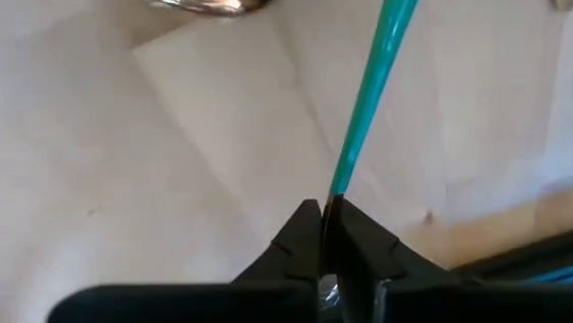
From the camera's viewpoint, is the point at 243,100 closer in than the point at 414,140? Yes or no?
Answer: yes
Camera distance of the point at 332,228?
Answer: The point at 332,228 lies at roughly 9.6 cm from the camera.
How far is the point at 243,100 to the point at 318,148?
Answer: Measured in 3D, the distance from the point at 243,100 to the point at 318,148 is 3.8 cm.
